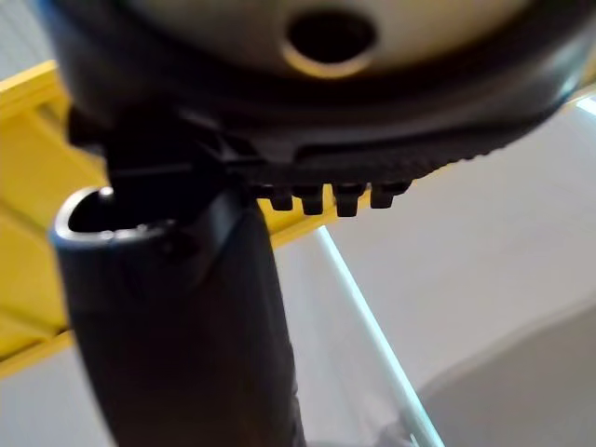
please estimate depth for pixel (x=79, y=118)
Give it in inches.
Around 2 inches
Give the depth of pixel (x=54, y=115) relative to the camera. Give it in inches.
Around 6 inches
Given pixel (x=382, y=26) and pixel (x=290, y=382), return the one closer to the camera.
Pixel (x=382, y=26)
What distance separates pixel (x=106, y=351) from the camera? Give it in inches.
Around 2 inches
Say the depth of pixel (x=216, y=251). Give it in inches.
Around 2 inches
